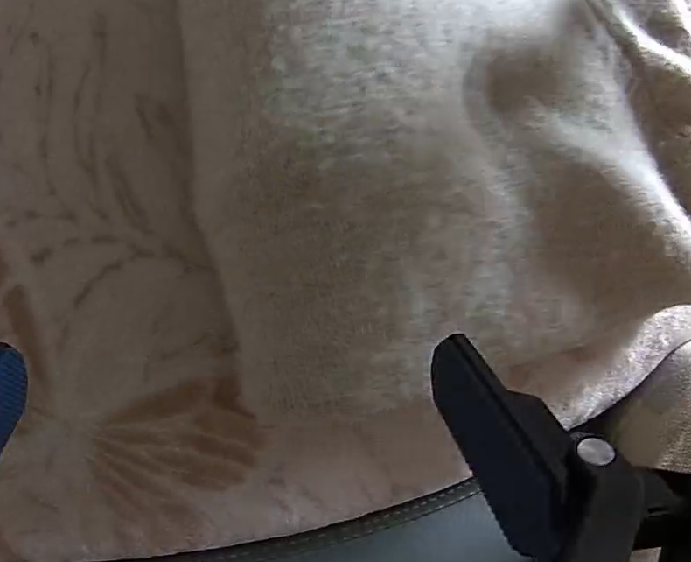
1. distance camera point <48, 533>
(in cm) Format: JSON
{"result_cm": 16.0}
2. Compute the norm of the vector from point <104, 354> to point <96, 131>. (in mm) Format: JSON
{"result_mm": 86}
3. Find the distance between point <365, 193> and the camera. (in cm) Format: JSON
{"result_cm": 14.7}
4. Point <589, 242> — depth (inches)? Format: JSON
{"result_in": 6.9}
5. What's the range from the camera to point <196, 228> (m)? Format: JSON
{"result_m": 0.189}
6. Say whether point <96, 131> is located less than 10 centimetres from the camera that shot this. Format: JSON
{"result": false}
